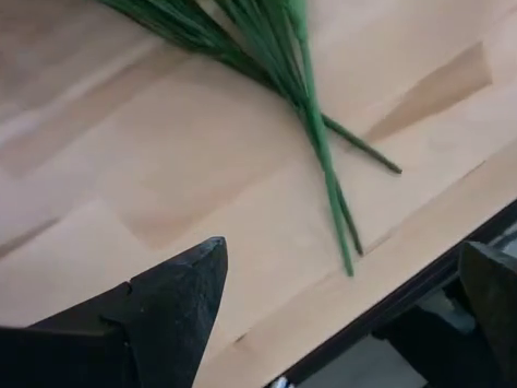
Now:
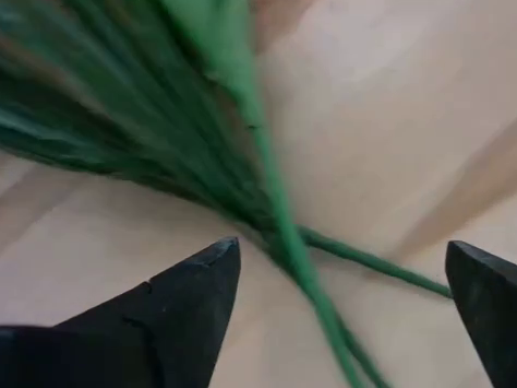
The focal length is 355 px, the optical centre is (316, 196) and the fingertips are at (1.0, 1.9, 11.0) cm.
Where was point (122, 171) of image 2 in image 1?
[224, 53]
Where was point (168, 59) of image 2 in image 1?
out of view
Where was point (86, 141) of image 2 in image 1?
[208, 30]
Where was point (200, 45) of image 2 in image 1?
out of view
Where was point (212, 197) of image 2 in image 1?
[277, 77]
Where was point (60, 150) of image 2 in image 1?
[190, 35]
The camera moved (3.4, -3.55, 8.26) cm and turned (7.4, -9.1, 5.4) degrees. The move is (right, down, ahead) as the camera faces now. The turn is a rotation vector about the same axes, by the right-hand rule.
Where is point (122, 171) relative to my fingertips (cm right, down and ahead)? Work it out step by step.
Same point in image 1: (224, 53)
Lens distortion: small
With the camera's turn undone = (224, 53) rotated by (-7.4, 9.1, -5.4) degrees = (275, 113)
Disparity in x = 275 − 122 = 153 px
Pixels from centre = 275 − 316 = -41 px
Depth = (focal length × move right − pixels from centre × move ahead) / disparity = (355 × 3.4 − (-41) × 8.26) / 153 = (1207 − (-338.66)) / 153 = 1545.66 / 153 = 10.1 cm
Right of the camera = (x − centre x) × depth / focal length = (122 − 316) × 10.1 / 355 = -5.5 cm
Down from the camera = (y − centre y) × depth / focal length = (171 − 196) × 10.1 / 355 = -0.7 cm
From the fingertips = (right, down, depth) − fingertips = (-5.5, -0.7, 10.1) − (1.0, 1.9, 11.0) = (-6.5, -2.6, -0.9) cm
Is that point where the fingertips would close? no
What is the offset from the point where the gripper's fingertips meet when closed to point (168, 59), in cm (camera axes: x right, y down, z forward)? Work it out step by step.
Same point in image 1: out of view, so can't triangulate
Depth ≈ 10.0 cm
Right of the camera = (x − centre x) × depth / focal length = (168 − 316) × 10.0 / 355 = -4.2 cm
Down from the camera = (y − centre y) × depth / focal length = (59 − 196) × 10.0 / 355 = -3.9 cm
From the fingertips = (right, down, depth) − fingertips = (-4.2, -3.9, 10.0) − (1.0, 1.9, 11.0) = (-5.2, -5.8, -1.0) cm
Is that point where the fingertips would close? no
